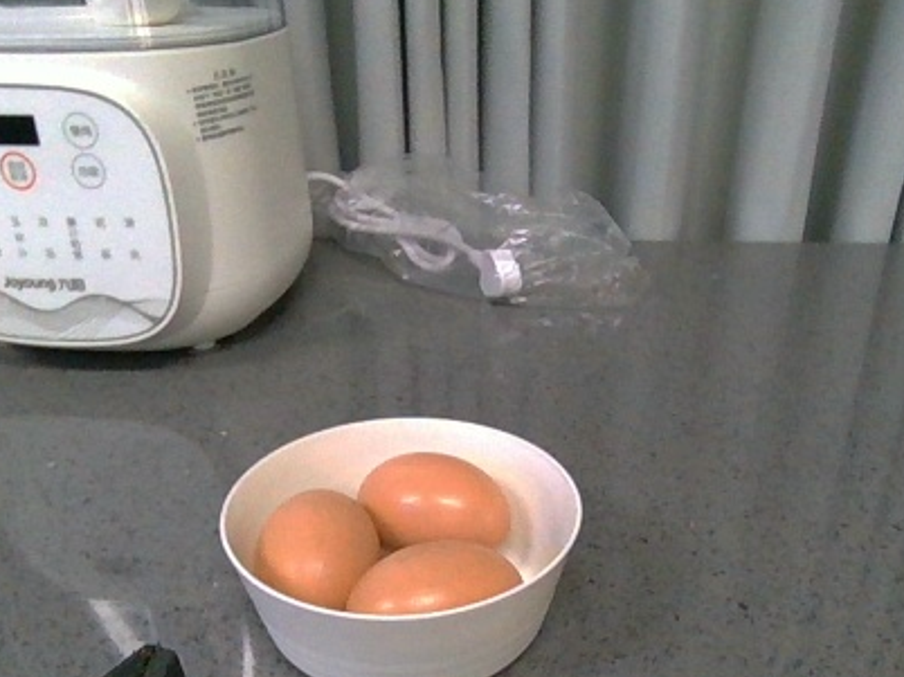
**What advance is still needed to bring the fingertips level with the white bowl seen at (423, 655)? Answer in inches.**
4.8 inches.

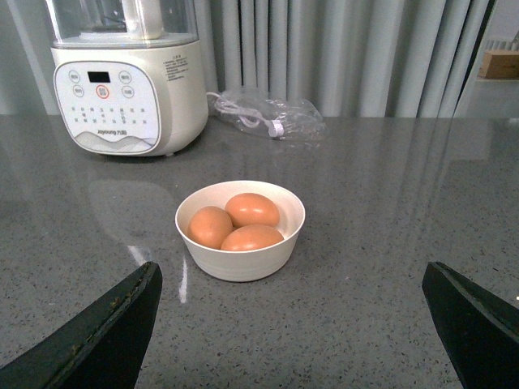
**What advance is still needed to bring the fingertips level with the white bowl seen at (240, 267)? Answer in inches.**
4.8 inches.

